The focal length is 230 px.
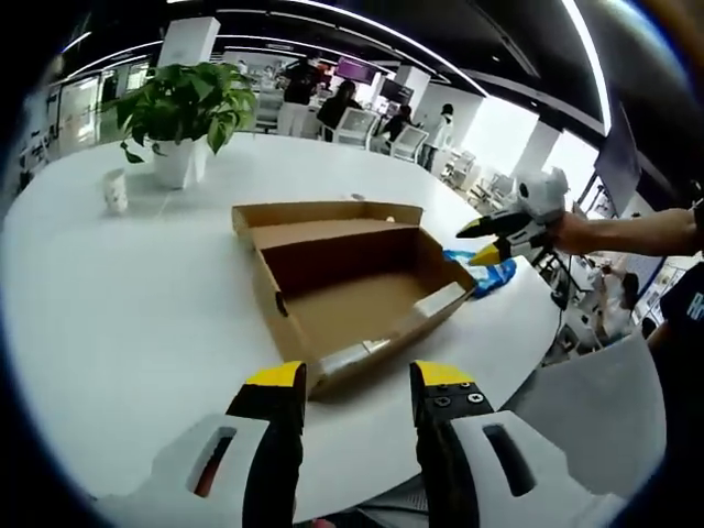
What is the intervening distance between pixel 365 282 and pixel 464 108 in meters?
6.310

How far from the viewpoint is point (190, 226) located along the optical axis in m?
0.340

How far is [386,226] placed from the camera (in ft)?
1.334

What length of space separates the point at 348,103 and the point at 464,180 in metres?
3.151

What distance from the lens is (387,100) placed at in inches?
130.41

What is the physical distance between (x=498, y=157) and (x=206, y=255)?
5.688 meters

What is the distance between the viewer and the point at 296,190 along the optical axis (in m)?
0.552

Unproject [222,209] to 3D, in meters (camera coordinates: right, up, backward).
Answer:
(-0.280, 0.107, -0.405)

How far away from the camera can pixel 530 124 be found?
346.1cm

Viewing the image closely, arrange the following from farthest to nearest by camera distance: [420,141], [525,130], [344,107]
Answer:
[525,130]
[420,141]
[344,107]

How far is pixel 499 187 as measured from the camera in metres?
3.801

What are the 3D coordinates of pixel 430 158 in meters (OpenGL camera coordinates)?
(1.183, 1.740, -3.524)

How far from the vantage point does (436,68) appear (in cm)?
427.7

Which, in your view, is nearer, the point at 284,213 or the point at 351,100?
the point at 284,213

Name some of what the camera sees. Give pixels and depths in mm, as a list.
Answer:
- open cardboard box (347,281): 374 mm

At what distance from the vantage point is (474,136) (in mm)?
4511

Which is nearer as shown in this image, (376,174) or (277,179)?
(277,179)

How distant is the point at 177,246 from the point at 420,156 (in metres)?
4.016
